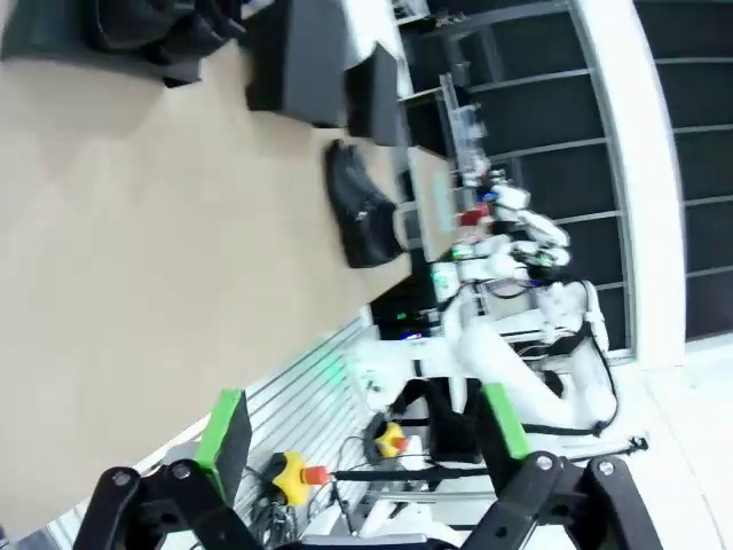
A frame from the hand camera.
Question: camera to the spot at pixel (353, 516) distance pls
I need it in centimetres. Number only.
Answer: 90.7

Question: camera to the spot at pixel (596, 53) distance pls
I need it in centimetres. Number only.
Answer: 329.8

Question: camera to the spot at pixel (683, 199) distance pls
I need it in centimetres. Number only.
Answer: 318.9

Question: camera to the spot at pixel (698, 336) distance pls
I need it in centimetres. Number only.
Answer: 332.4

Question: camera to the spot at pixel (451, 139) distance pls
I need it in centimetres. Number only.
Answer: 421.6

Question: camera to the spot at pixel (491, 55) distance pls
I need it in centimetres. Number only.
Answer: 401.2

